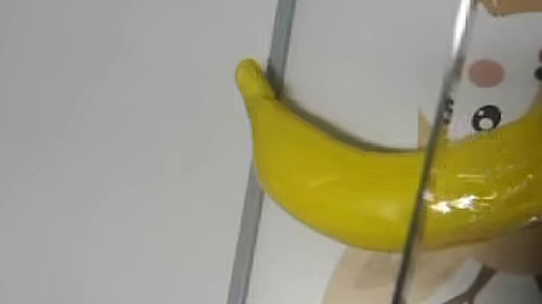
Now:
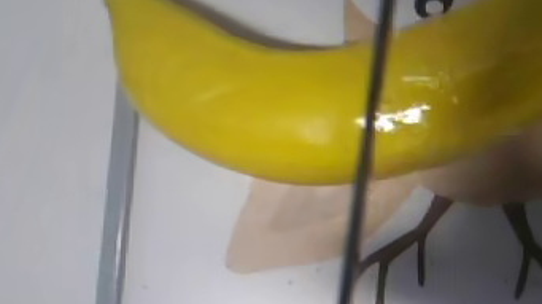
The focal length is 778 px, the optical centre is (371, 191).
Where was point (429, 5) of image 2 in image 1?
[482, 122]
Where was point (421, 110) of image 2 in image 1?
[471, 199]
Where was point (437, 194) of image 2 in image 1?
[484, 265]
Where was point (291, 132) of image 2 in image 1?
[376, 211]
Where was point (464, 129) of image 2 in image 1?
[504, 214]
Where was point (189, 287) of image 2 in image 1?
out of view
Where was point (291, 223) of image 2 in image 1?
[371, 282]
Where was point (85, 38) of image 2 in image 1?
[225, 138]
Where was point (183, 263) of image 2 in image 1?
out of view
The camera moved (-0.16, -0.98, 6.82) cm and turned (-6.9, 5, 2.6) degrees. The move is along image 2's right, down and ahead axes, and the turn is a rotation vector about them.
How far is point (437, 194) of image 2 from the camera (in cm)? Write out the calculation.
In image 1: (484, 265)
Lens distortion: small
Corrected for the turn = (484, 265) rotated by (6.9, -5, -2.6) degrees = (416, 167)
Disparity in y = 167 - 194 = -27 px
Pixels from centre = 167 - 191 = -24 px
Depth = (focal length · move down - pixels from centre · move ahead) / disparity = (778 · (-0.98) - (-24) · 6.82) / (-27) = (-762.44 - (-163.68)) / (-27) = -598.76 / (-27) = 22.2 cm
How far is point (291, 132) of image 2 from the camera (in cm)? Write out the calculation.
In image 1: (376, 211)
Lens distortion: small
Corrected for the turn = (376, 211) rotated by (6.9, -5, -2.6) degrees = (307, 118)
Disparity in x = 307 - 291 = 16 px
Pixels from centre = 307 - 371 = -64 px
Depth = (focal length · move right - pixels from centre · move ahead) / disparity = (778 · (-0.16) - (-64) · 6.82) / 16 = (-124.48 - (-436.48)) / 16 = 312 / 16 = 19.5 cm
